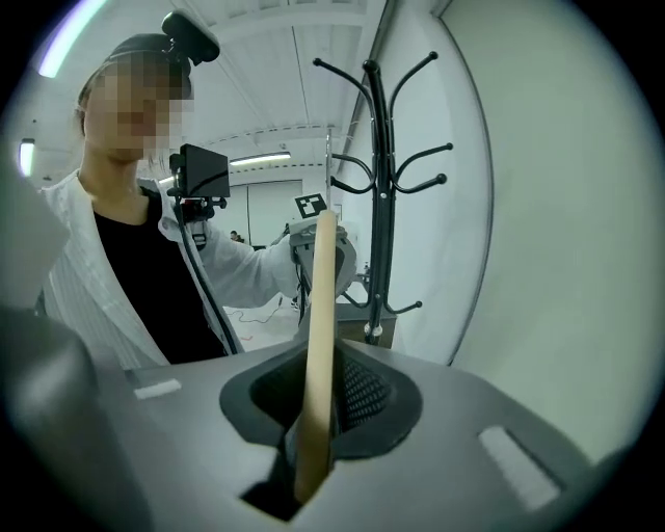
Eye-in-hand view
Q: Need to know the nearer one: the coat rack seen at (379, 176) or point (292, 310).
A: The coat rack seen at (379, 176).
Q: What's the z-distance of point (449, 259) from the camera? (Unit: millimeters)
A: 578 mm.
Q: Could you check if point (317, 159) is closer to the camera than 1000 mm? Reply YES or NO.
A: NO.
